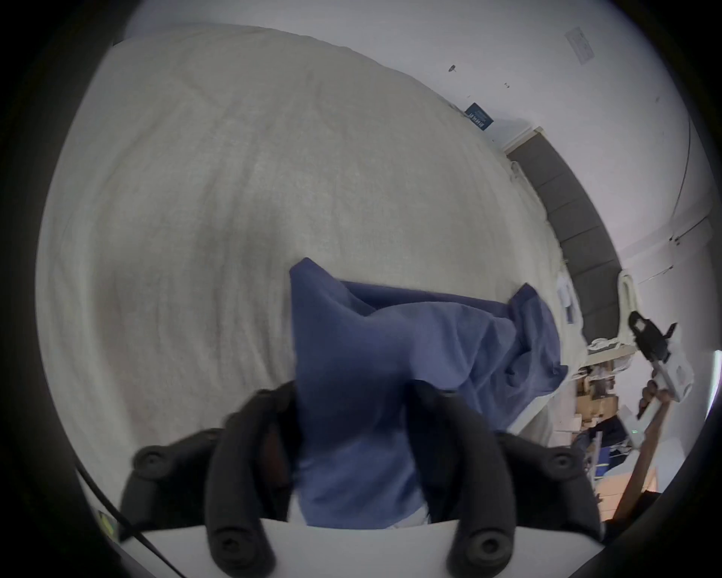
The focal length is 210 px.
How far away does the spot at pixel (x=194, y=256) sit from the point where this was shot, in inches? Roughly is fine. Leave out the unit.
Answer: 4
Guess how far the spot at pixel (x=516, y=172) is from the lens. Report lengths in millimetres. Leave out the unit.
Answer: 734
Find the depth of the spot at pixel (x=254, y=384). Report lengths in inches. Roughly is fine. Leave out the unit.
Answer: 4
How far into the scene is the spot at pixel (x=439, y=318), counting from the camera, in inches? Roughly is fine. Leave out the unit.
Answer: 6
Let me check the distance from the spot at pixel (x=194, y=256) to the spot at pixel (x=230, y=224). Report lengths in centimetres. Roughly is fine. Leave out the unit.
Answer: 3
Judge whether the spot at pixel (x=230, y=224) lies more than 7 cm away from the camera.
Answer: Yes.
